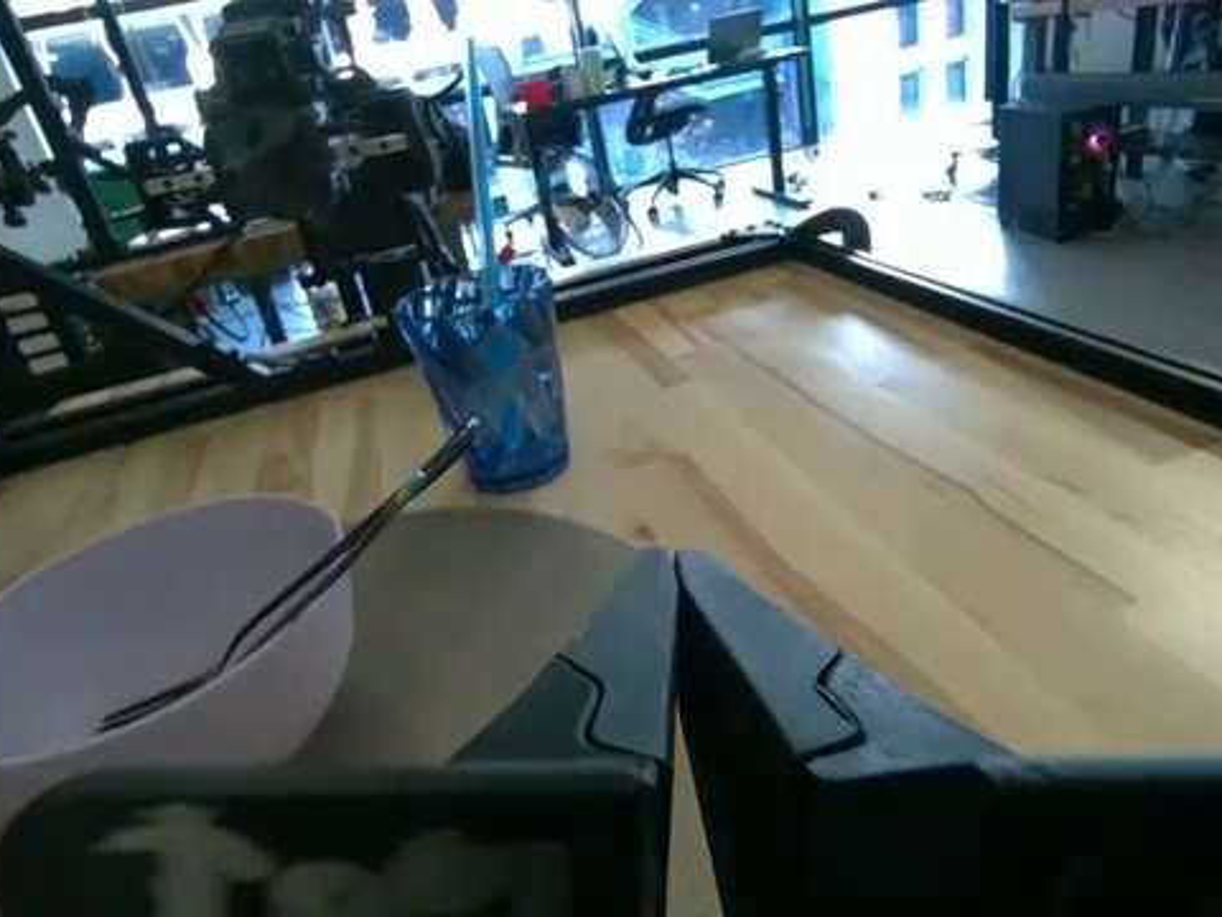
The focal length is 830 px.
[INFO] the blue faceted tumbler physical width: 7 cm
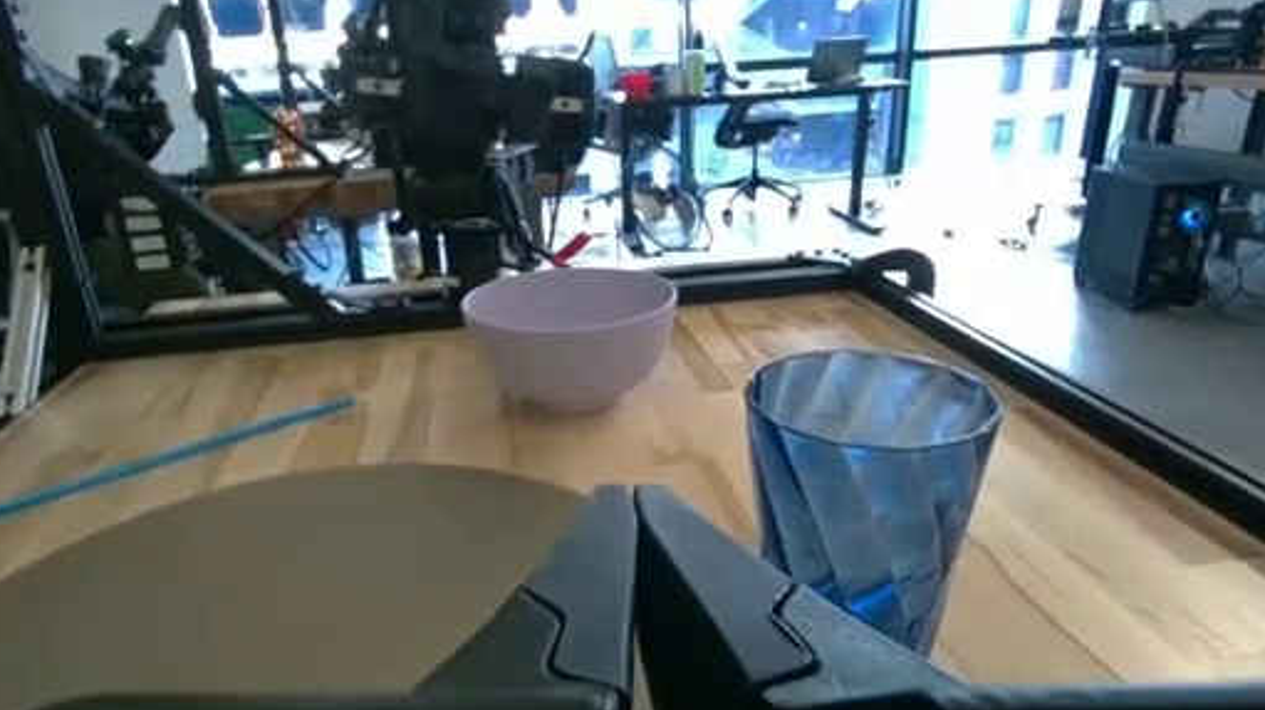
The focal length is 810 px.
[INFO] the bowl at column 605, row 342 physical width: 12 cm
